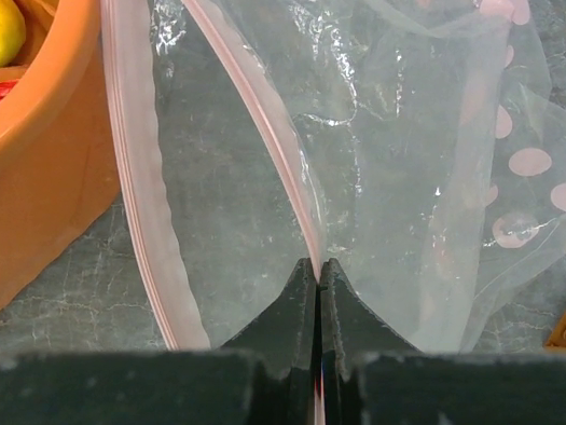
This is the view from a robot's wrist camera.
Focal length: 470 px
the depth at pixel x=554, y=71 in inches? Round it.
14 inches from the camera.
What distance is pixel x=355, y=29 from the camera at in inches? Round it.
I'd say 12 inches.
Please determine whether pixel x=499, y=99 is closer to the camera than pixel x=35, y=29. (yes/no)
no
